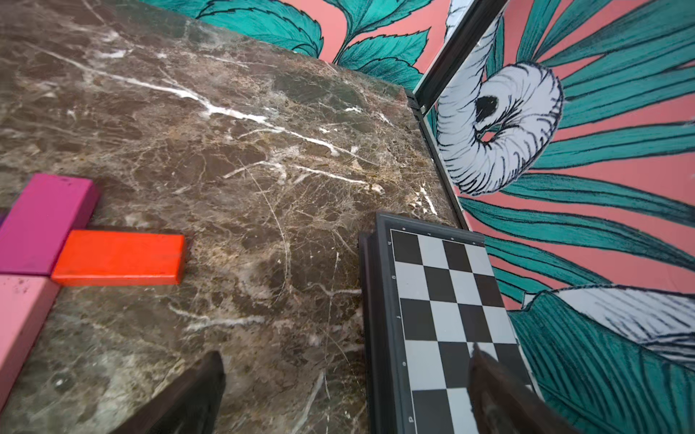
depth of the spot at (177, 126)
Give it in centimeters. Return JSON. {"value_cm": 22.5}
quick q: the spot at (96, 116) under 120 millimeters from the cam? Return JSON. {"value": false}
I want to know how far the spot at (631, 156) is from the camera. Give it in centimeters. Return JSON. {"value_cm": 23.4}
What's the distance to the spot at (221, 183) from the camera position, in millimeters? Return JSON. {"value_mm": 215}
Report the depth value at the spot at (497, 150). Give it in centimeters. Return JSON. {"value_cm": 35.8}
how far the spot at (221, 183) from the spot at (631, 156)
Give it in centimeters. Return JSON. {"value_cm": 38.6}
